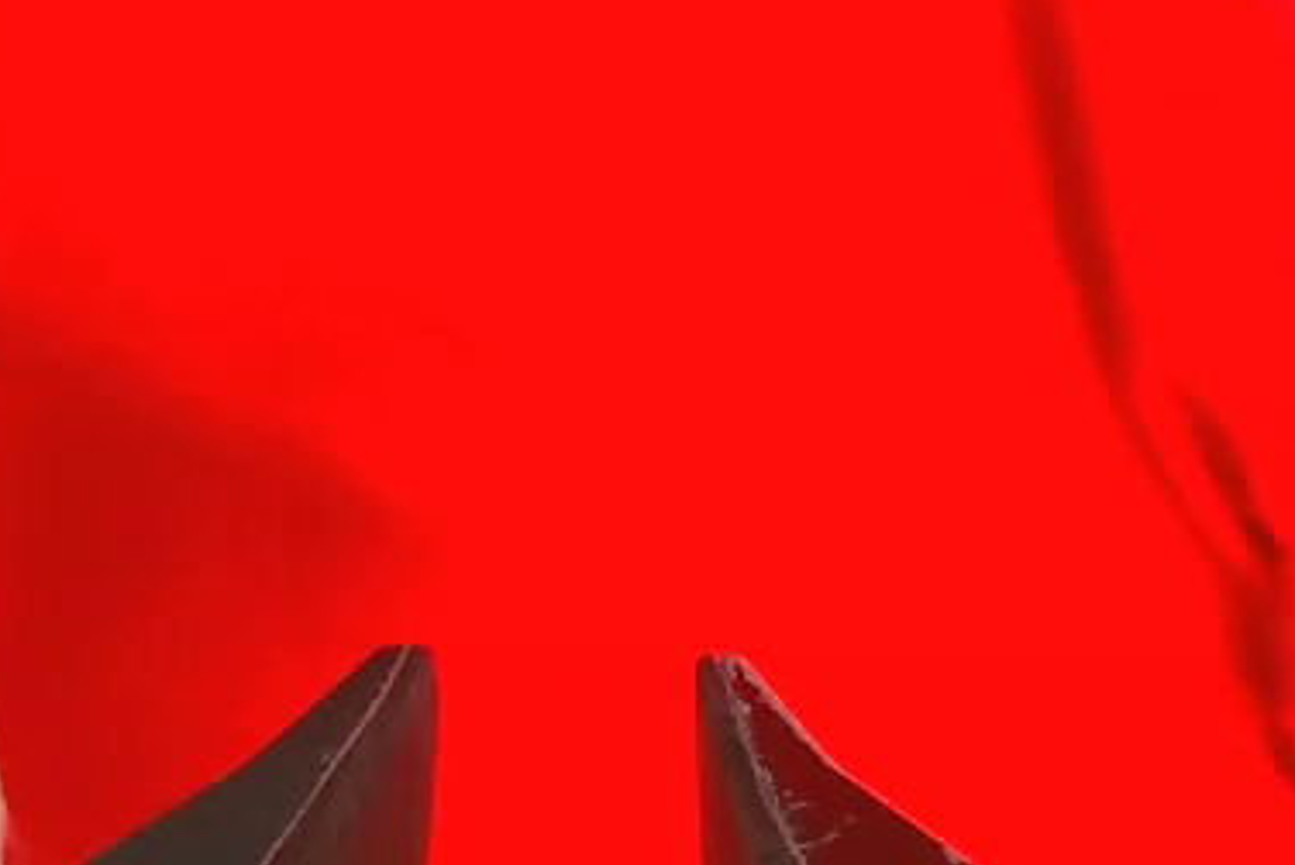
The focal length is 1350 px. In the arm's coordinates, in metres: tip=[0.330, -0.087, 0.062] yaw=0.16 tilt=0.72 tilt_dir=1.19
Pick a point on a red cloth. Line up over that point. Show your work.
Red cloth: pixel (962, 174)
Going straight down, the gripper lands at: (426, 551)
Error right in the image ≈ 0.090 m
Error up in the image ≈ 0.052 m
Image right, in the arm's axes = (cos(yaw), sin(yaw)) = (cos(0.16), sin(0.16)) = (0.987, 0.159)
Image up, in the arm's axes = (-sin(yaw), cos(yaw)) = (-0.159, 0.987)
Move = error right × image right + error up × image up = 0.090 × (0.987, 0.159) + 0.052 × (-0.159, 0.987) = (0.081, 0.066) m
Target = tip + move = (0.330, -0.087) + (0.081, 0.066) = (0.411, -0.021) m
Distance to move = √(0.081² + 0.066²) = 0.104 m
Lined up before the move (within 0.02 m)? 0.104 ≥ 0.02, so no
